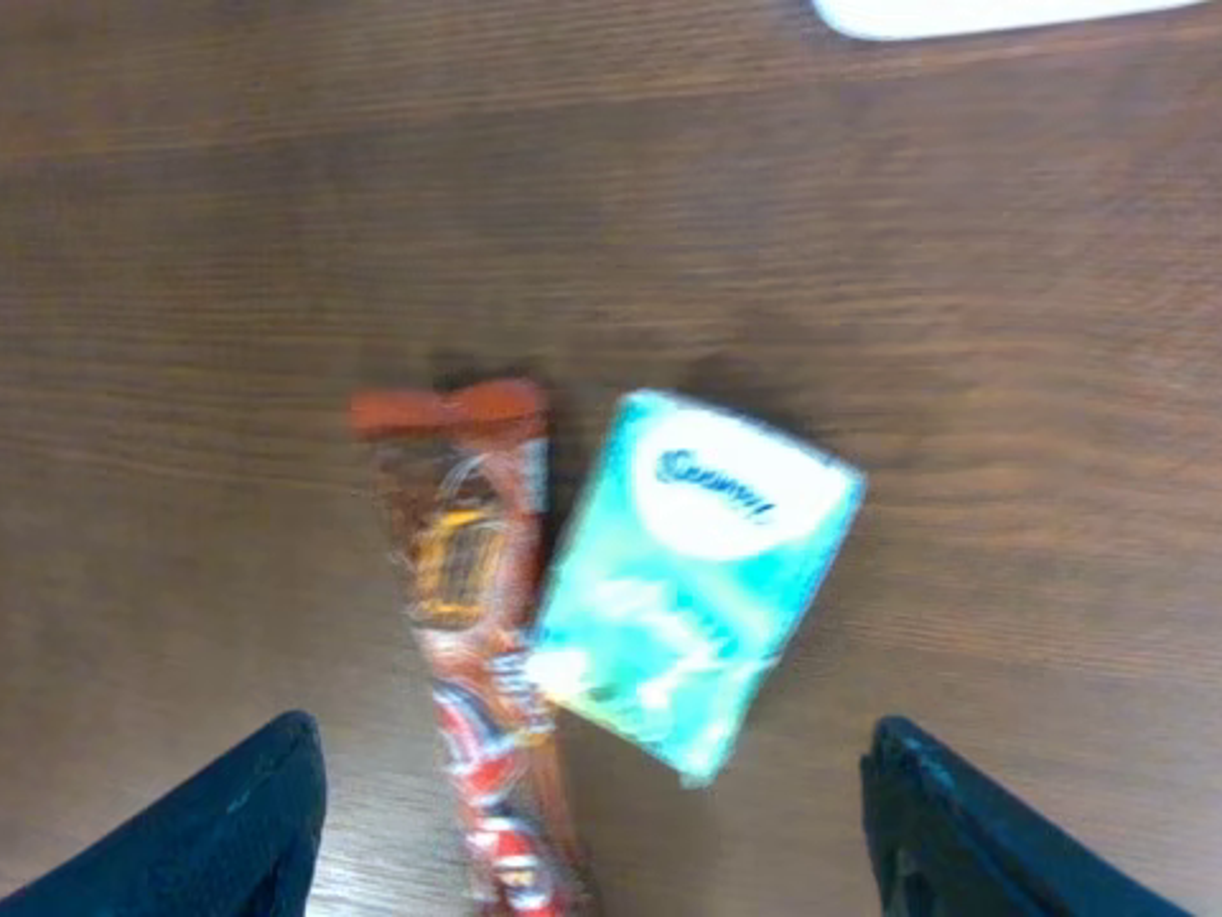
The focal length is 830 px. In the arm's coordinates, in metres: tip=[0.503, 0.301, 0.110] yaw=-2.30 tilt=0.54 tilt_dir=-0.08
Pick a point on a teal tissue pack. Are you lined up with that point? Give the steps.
Teal tissue pack: pixel (716, 505)
Going straight down, the gripper lands at: (728, 617)
Offset right in the image ≈ -0.004 m
Offset up in the image ≈ 0.024 m
Image right, in the arm's axes = (cos(yaw), sin(yaw)) = (cos(-2.30), sin(-2.30)) = (-0.666, -0.746)
Image up, in the arm's axes = (-sin(yaw), cos(yaw)) = (0.746, -0.666)
Move = offset right × image right + offset up × image up = -0.004 × (-0.666, -0.746) + 0.024 × (0.746, -0.666) = (0.021, -0.013) m
Target = tip + move = (0.503, 0.301) + (0.021, -0.013) = (0.524, 0.288) m
Distance to move = √(0.021² + (-0.013)²) = 0.025 m
Lined up (within 0.02 m)? 0.025 ≥ 0.02, so no
